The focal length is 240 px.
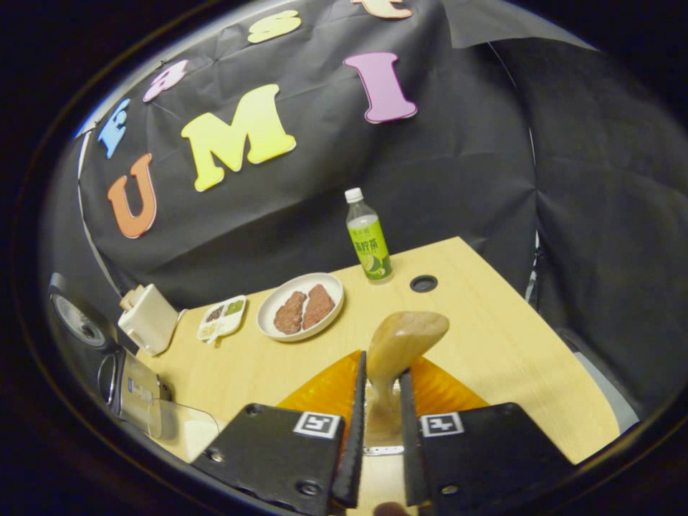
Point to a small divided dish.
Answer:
(222,319)

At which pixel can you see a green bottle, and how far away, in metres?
[365,240], 0.430 metres

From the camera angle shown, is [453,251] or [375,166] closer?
[453,251]

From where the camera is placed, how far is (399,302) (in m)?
0.406

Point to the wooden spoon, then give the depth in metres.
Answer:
[398, 344], 0.091 metres

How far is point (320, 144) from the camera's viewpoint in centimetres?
57.1

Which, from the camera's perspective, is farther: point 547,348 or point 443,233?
point 443,233

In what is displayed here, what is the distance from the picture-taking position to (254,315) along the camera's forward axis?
520mm

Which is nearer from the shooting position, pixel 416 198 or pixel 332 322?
pixel 332 322

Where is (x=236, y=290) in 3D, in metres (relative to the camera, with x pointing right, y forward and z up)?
(-0.386, 0.744, -0.126)

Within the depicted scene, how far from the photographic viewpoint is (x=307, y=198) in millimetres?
635

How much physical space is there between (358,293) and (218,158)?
2.012 feet

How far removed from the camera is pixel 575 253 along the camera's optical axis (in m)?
0.447

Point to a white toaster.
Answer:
[147,319]

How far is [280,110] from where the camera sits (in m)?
0.527

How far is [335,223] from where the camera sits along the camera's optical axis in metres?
0.672

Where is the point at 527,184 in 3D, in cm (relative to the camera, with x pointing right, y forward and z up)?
(60.2, 55.4, 29.3)

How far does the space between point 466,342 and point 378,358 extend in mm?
241

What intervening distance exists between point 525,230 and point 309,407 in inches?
34.71

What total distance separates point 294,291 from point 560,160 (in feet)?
2.859

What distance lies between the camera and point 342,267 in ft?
2.395
